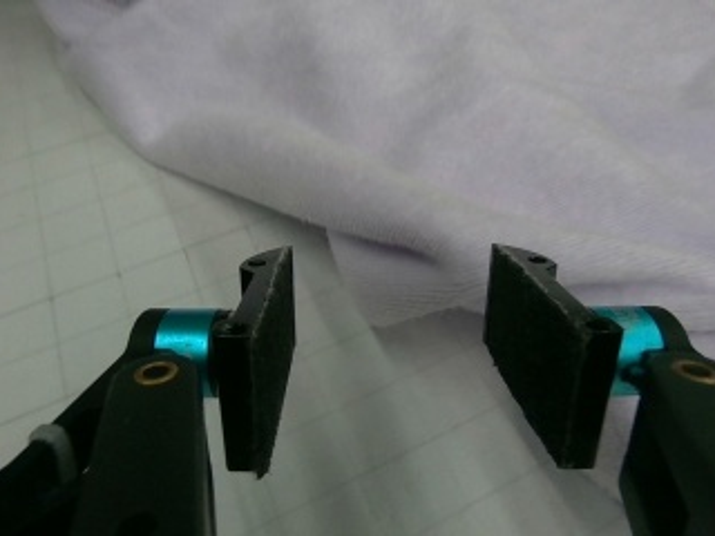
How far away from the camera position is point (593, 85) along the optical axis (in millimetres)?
228

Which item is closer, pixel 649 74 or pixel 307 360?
pixel 307 360

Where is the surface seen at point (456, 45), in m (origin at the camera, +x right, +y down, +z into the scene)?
(0.048, -0.107, 0.234)

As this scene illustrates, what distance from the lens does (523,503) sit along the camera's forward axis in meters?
0.13

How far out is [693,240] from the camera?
0.18 meters

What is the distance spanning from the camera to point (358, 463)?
5.35 inches

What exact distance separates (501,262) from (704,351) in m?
0.10

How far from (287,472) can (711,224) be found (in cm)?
17.5

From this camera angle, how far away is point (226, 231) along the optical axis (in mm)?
181

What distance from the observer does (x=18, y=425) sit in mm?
141

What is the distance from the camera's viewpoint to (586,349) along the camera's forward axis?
0.235ft

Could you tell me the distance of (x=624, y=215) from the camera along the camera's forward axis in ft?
0.61

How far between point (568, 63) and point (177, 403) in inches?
9.70

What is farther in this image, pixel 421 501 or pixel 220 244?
pixel 220 244

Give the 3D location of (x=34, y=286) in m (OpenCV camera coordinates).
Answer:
(-0.114, 0.007, 0.167)

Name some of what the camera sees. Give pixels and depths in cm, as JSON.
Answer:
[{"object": "hem", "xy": [405, 286], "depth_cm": 16.7}]

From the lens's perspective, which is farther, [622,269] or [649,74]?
[649,74]

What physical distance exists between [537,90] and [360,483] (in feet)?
0.60
